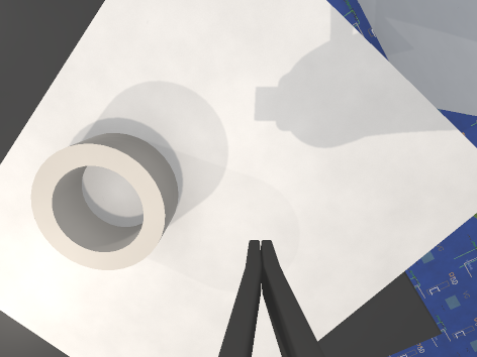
> Please say distance from gripper finger tip until the roll of tape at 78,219. [centimetres]
21.1
> I need the distance between the fingertips and the point at 87,22. [centimetres]
24.3
